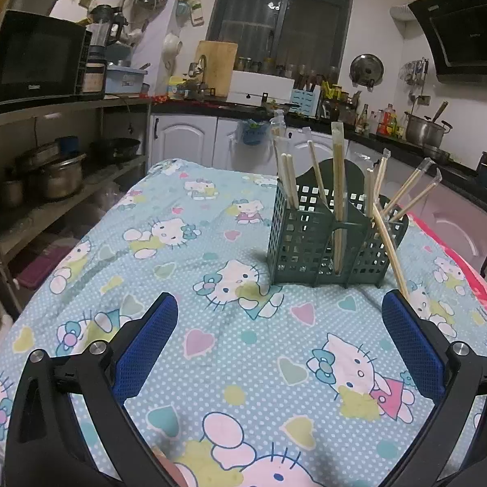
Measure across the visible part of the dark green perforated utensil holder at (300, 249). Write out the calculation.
True size ≈ 17.4 cm
Opposite edges: (327, 283), (330, 159)
Size in the image = √((330 - 327)² + (283 - 159)²) = 124 px
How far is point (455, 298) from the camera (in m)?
0.350
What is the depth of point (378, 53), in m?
1.652
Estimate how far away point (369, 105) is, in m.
1.838
